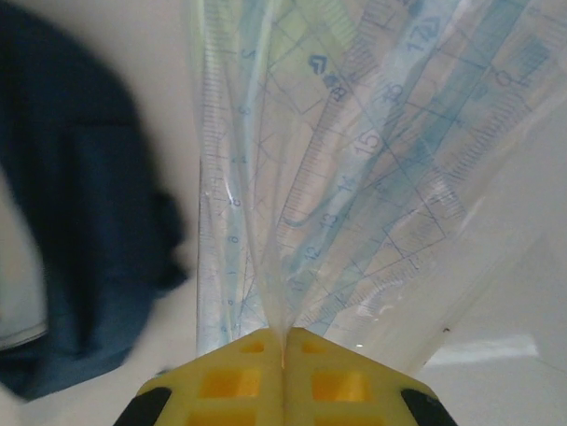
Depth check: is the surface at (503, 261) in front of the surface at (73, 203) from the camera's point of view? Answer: Yes.
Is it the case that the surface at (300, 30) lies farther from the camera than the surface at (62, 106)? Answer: No.
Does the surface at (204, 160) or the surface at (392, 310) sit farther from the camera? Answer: The surface at (204, 160) is the more distant one.
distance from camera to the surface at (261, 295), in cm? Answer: About 21.6 cm from the camera.
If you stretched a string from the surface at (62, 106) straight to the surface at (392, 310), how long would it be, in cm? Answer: Roughly 22.0 cm in a straight line.
